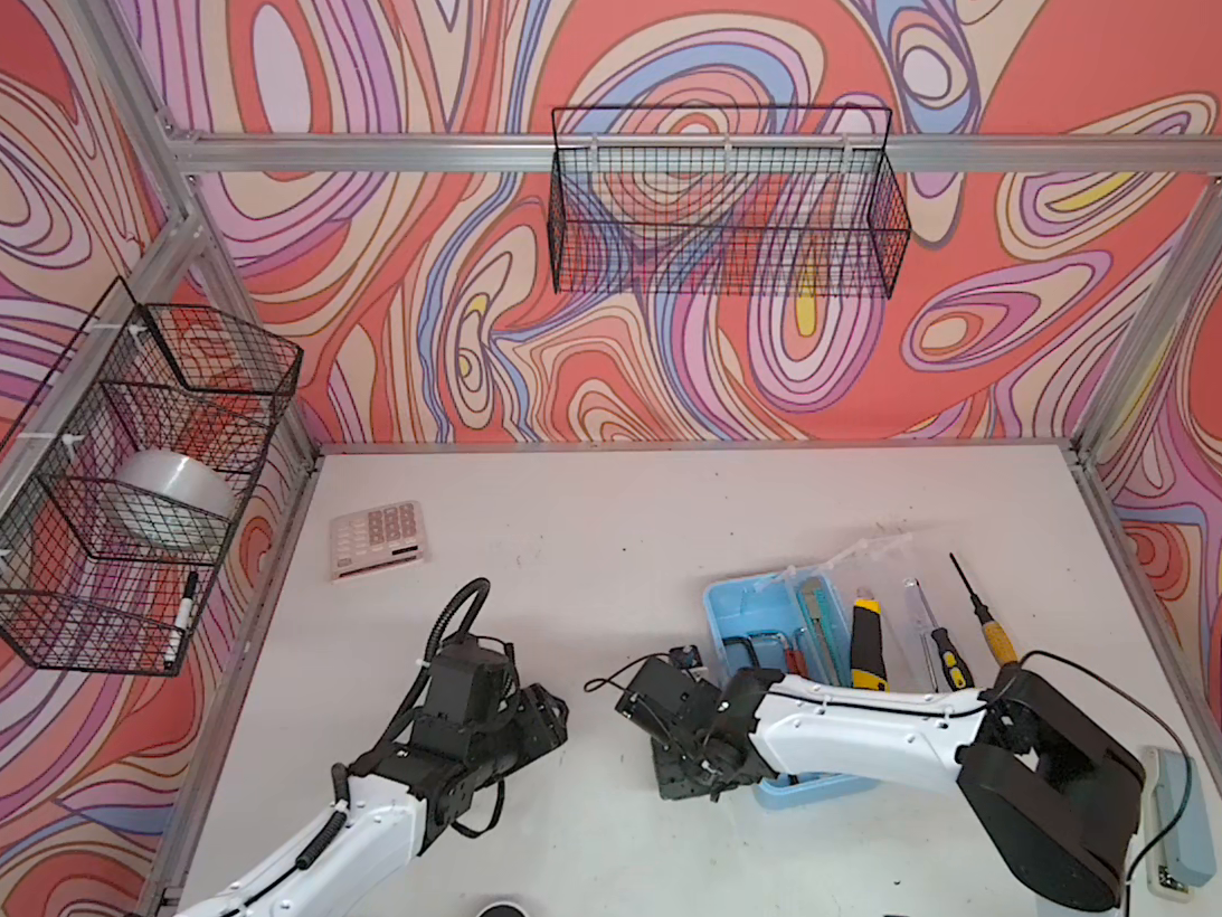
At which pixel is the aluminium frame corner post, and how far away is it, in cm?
(1170, 321), 108.9 cm
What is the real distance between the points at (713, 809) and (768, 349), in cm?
63.0
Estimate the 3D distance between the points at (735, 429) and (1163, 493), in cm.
59.6
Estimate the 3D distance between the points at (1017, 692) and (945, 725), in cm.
4.9
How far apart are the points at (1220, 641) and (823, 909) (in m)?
0.591
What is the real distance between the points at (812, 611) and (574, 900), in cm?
40.4
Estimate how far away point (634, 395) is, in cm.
121.7
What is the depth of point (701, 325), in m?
1.133
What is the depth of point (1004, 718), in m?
0.538
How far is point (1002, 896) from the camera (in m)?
0.836
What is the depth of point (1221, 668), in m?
0.986
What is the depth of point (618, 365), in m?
1.178
